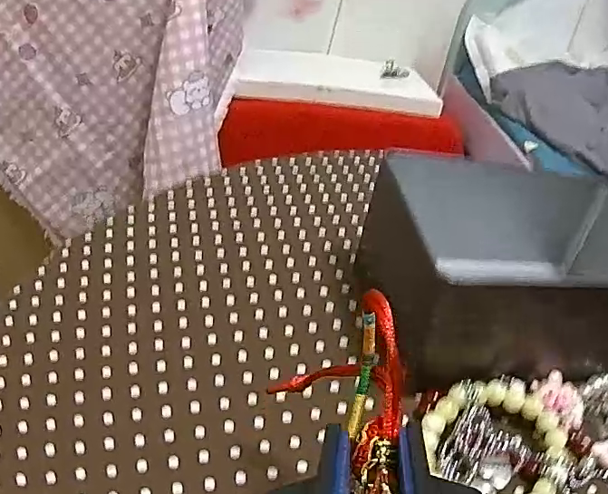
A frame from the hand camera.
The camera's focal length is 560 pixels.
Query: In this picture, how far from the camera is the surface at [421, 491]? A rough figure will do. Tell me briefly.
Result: About 87 millimeters.
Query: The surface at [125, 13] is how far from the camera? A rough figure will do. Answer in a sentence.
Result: The depth is 802 millimeters.
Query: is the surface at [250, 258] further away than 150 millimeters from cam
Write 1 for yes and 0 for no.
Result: 1
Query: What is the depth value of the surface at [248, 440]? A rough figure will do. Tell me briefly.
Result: Estimated at 204 millimeters.
